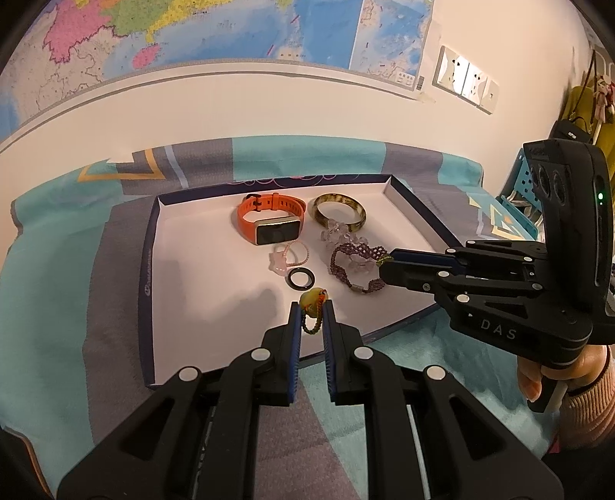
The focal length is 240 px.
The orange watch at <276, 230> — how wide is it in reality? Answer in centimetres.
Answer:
~6.1 cm
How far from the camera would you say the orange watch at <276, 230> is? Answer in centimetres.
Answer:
~20.8 cm
